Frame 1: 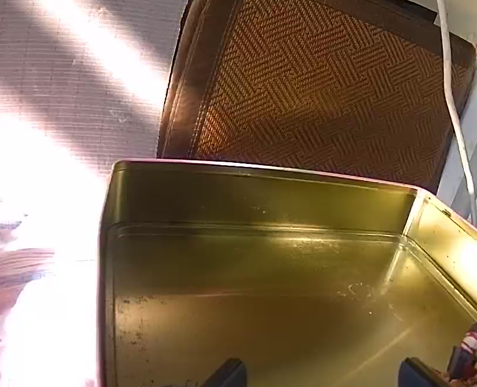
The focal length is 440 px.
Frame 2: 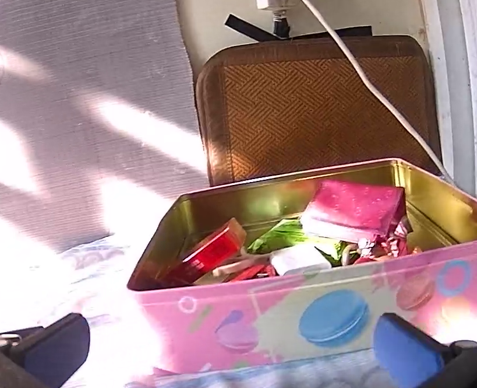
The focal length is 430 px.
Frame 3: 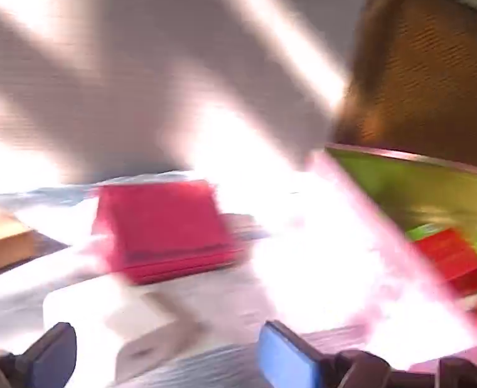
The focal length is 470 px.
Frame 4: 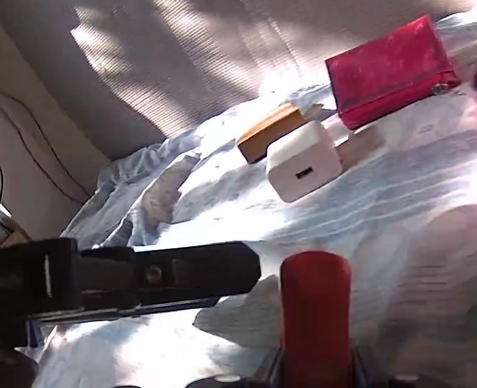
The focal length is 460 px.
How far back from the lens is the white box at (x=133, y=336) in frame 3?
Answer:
209 mm
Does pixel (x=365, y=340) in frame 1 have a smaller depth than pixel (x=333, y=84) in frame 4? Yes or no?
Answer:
yes
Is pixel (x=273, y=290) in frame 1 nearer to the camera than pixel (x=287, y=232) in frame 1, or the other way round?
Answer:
pixel (x=273, y=290) in frame 1
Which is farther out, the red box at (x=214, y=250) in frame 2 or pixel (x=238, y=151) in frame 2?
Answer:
pixel (x=238, y=151) in frame 2
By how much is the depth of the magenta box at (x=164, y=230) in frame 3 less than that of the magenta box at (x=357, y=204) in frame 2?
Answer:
118 mm
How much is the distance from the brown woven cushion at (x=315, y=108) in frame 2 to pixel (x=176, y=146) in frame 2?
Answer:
196 mm
